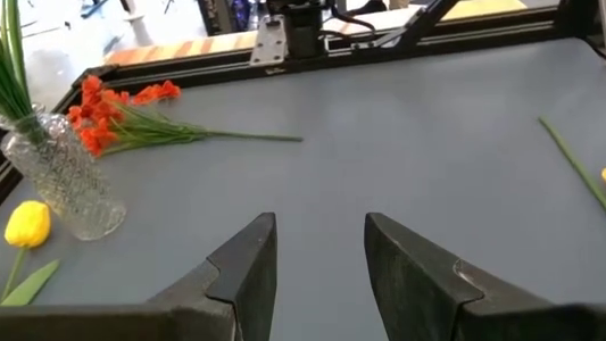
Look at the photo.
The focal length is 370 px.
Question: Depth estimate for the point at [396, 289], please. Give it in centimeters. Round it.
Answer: 8 centimeters from the camera.

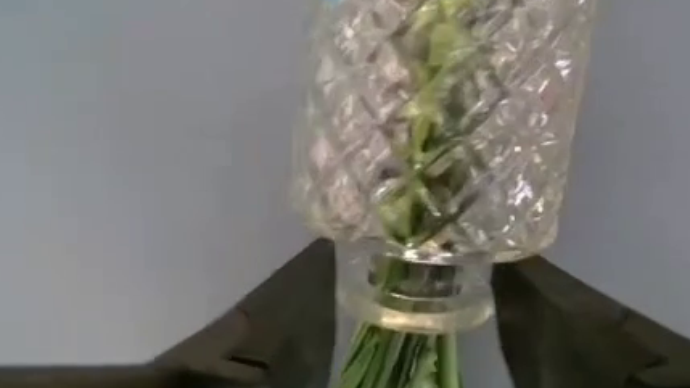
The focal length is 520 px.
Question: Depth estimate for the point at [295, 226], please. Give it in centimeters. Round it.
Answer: 14 centimeters from the camera.

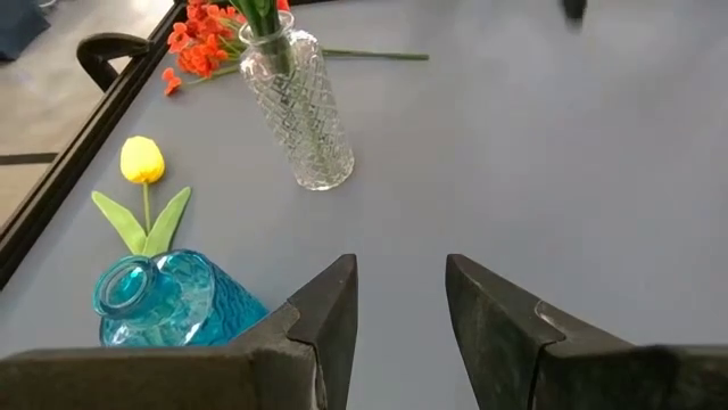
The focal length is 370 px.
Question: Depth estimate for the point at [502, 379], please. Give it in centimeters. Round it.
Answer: 7 centimeters from the camera.

